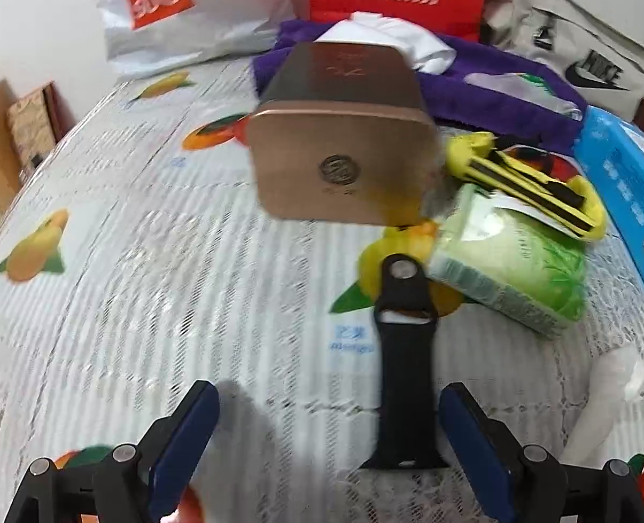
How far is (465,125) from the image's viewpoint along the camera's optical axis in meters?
0.23

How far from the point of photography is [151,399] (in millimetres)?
111

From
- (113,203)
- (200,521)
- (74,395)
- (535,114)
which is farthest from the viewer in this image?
(535,114)

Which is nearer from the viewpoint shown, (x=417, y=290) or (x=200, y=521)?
(x=200, y=521)

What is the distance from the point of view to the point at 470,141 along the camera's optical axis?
0.16 m

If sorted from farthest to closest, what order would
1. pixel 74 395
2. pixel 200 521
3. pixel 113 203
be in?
pixel 113 203 → pixel 74 395 → pixel 200 521

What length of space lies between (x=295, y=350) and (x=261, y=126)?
0.302ft

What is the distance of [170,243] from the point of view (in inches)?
6.28

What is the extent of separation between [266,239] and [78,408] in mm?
123

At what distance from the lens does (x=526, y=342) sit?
124mm

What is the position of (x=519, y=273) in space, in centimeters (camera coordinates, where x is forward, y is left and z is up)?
(11.6, -7.9, -0.3)

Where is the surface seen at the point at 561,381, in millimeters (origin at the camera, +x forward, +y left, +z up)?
(111, -108, -50)

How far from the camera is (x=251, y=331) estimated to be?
5.08 inches

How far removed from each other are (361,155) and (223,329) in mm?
93

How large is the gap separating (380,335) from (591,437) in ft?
0.36

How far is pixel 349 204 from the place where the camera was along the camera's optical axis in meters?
0.16

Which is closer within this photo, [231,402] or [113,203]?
[231,402]

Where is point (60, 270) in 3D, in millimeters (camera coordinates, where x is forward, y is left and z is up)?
(151, 157, 0)

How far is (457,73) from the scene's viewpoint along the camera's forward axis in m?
0.31

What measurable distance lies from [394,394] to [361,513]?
0.05 meters

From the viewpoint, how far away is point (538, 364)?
11.7 cm

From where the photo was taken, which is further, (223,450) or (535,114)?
(535,114)

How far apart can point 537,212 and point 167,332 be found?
0.17 m
